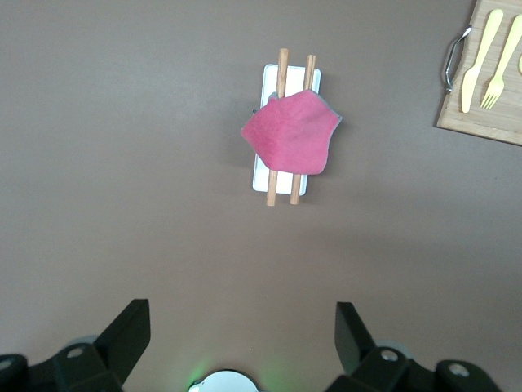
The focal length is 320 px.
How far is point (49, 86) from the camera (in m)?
0.620
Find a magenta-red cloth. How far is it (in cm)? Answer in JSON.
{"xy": [289, 132], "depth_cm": 48.2}
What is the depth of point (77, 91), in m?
0.619
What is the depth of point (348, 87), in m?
0.596
